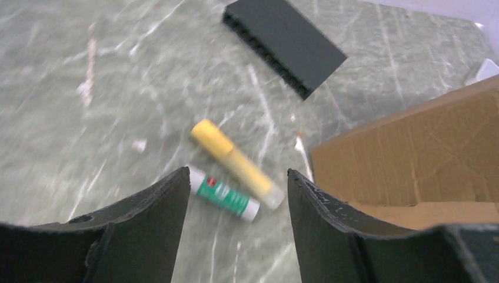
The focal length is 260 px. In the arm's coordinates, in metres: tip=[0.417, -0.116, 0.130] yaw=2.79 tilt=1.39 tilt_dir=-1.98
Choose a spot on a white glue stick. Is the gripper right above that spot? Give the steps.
White glue stick: at (222, 196)
Going straight down, the gripper lands at: (206, 213)
Gap right in the image ≈ 0.011 m
Gap up in the image ≈ 0.013 m
Image right, in the arm's axes = (cos(yaw), sin(yaw)) = (cos(2.79), sin(2.79)) = (-0.939, 0.344)
Image up, in the arm's axes = (-sin(yaw), cos(yaw)) = (-0.344, -0.939)
Move = gap right × image right + gap up × image up = 0.011 × (-0.939, 0.344) + 0.013 × (-0.344, -0.939) = (-0.015, -0.008) m
New position = tip + move = (0.417, -0.116) + (-0.015, -0.008) = (0.402, -0.124) m
Distance to move = √((-0.015)² + (-0.008)²) = 0.017 m
Lined up (within 0.02 m)? 0.017 < 0.02, so yes
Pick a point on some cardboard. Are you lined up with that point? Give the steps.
Cardboard: at (416, 158)
Going straight down, the gripper lands at: (206, 213)
Gap right in the image ≈ 0.138 m
Gap up in the image ≈ 0.026 m
Image right, in the arm's axes = (cos(yaw), sin(yaw)) = (cos(2.79), sin(2.79)) = (-0.939, 0.344)
Image up, in the arm's axes = (-sin(yaw), cos(yaw)) = (-0.344, -0.939)
Move = gap right × image right + gap up × image up = 0.138 × (-0.939, 0.344) + 0.026 × (-0.344, -0.939) = (-0.139, 0.023) m
New position = tip + move = (0.417, -0.116) + (-0.139, 0.023) = (0.278, -0.093) m
Distance to move = √((-0.139)² + 0.023²) = 0.141 m
Lined up (within 0.02 m)? 0.141 ≥ 0.02, so no
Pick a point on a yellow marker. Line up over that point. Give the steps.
Yellow marker: at (206, 134)
Going straight down, the gripper lands at: (206, 213)
Gap right in the image ≈ -0.010 m
Gap up in the image ≈ 0.073 m
Image right, in the arm's axes = (cos(yaw), sin(yaw)) = (cos(2.79), sin(2.79)) = (-0.939, 0.344)
Image up, in the arm's axes = (-sin(yaw), cos(yaw)) = (-0.344, -0.939)
Move = gap right × image right + gap up × image up = -0.010 × (-0.939, 0.344) + 0.073 × (-0.344, -0.939) = (-0.016, -0.072) m
New position = tip + move = (0.417, -0.116) + (-0.016, -0.072) = (0.401, -0.188) m
Distance to move = √((-0.016)² + (-0.072)²) = 0.074 m
Already lined up (within 0.02 m)? 0.074 ≥ 0.02, so no
